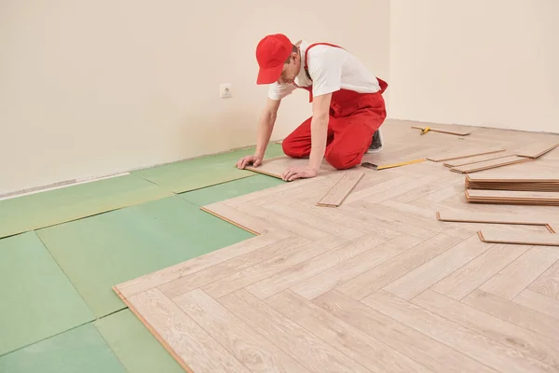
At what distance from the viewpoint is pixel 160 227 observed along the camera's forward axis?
2.03 metres

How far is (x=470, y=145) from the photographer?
336 centimetres

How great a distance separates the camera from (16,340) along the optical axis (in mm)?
1253

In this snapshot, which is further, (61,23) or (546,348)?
(61,23)

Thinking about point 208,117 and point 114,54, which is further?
point 208,117

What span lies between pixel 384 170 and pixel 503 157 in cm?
81

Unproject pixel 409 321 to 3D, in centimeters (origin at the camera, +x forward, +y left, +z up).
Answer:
(123, -36, -38)

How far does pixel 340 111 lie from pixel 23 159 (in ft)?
6.69

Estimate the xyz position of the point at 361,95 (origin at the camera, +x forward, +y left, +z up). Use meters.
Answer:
(2.97, -0.55, 0.61)

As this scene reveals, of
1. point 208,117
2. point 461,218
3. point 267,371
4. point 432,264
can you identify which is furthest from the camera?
point 208,117

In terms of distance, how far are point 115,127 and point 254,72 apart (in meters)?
1.23

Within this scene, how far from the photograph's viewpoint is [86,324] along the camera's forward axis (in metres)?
1.31

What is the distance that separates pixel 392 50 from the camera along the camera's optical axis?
4781mm

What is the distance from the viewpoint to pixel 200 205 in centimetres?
231

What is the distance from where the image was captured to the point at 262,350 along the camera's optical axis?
1.15 meters

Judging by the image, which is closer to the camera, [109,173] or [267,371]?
[267,371]

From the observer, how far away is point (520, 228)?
181 cm

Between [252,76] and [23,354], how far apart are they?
9.27ft

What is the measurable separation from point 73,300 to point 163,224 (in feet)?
2.20

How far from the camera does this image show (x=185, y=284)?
4.89 feet

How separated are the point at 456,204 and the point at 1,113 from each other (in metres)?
2.56

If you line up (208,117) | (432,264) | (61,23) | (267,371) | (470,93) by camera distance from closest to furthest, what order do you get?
(267,371) → (432,264) → (61,23) → (208,117) → (470,93)

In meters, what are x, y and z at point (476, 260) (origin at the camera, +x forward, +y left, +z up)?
(1.56, -0.70, -0.26)
